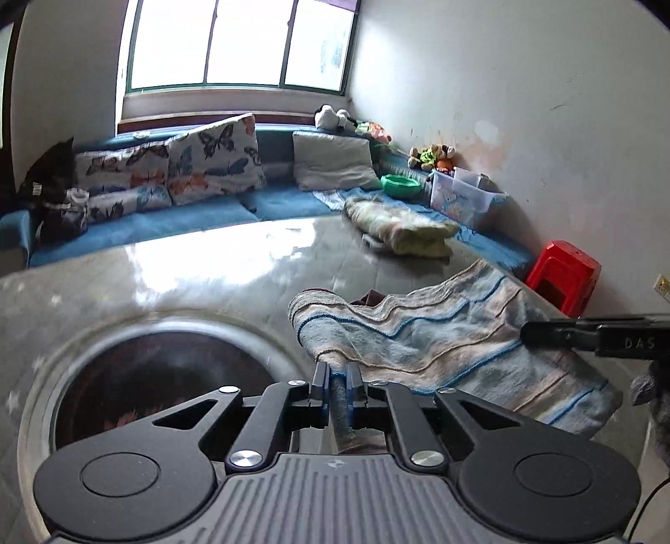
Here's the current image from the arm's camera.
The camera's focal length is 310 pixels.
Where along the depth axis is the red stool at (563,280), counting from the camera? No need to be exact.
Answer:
About 115 centimeters.
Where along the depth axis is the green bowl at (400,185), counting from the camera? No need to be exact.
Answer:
About 180 centimeters.
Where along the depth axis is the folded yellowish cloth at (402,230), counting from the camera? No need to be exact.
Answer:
About 50 centimeters.
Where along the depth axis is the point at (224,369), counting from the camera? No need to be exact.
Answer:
About 27 centimeters.
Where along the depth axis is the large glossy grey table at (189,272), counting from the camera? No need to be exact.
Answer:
About 39 centimeters.
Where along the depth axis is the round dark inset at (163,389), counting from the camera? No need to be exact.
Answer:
About 24 centimeters.
